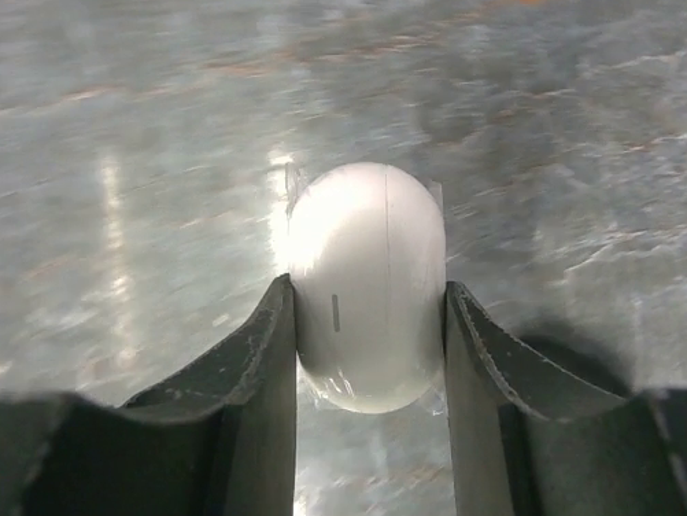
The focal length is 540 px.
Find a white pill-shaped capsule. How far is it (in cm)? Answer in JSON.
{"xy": [368, 232], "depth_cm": 12.5}
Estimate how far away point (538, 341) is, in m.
0.20
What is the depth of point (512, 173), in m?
0.18
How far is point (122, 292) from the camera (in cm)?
22.5
